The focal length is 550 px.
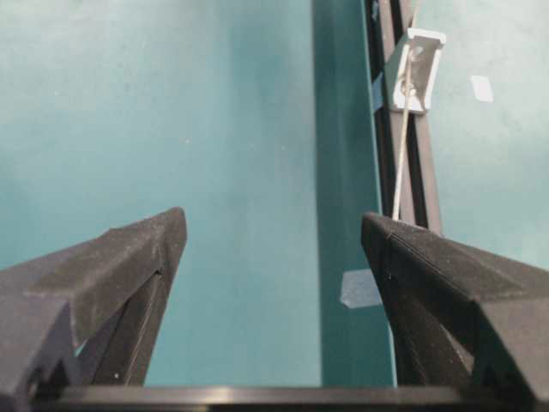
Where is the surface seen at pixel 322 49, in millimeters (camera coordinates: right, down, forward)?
(34, -89, 320)

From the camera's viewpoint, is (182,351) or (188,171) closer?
(182,351)

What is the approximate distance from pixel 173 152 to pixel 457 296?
7.71 inches

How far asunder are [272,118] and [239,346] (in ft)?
0.40

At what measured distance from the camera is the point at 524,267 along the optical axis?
0.353ft

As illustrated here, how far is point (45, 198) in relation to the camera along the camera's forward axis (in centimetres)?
24.9

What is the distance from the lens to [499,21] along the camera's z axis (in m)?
0.36

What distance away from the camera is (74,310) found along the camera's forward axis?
103 mm

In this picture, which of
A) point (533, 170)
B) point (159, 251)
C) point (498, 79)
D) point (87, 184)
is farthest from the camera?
point (498, 79)

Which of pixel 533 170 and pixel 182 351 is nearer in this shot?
pixel 182 351

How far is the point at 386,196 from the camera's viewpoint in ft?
0.84

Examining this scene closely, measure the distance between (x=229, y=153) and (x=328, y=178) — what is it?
0.05 m

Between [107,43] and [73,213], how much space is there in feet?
0.33

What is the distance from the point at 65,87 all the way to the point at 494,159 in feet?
0.77

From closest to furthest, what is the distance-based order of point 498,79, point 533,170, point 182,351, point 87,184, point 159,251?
point 159,251, point 182,351, point 87,184, point 533,170, point 498,79

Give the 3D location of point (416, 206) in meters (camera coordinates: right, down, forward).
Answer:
(0.068, 0.002, 0.247)

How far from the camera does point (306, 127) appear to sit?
0.963 feet

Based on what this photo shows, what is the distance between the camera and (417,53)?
0.26 metres

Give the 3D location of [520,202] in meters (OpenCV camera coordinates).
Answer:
(0.140, 0.001, 0.298)

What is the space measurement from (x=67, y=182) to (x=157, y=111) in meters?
0.06

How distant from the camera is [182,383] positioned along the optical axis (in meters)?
0.23

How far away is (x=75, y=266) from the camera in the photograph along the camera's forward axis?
114 mm

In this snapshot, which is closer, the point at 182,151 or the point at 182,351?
the point at 182,351
